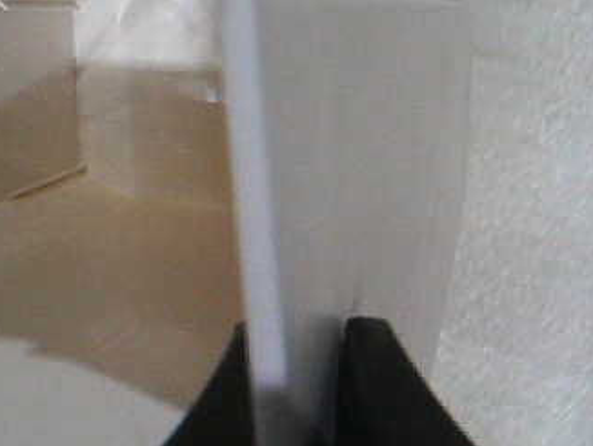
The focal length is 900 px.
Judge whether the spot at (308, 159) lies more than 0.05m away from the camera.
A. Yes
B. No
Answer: A. Yes
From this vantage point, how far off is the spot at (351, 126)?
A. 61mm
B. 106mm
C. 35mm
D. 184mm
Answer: B. 106mm
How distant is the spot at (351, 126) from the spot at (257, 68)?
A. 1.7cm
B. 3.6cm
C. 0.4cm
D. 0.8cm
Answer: B. 3.6cm
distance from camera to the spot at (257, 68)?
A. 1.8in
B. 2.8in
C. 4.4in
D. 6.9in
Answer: B. 2.8in
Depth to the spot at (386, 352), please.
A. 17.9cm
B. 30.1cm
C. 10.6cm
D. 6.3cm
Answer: C. 10.6cm
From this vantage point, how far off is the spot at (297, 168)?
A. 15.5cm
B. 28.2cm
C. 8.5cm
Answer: C. 8.5cm
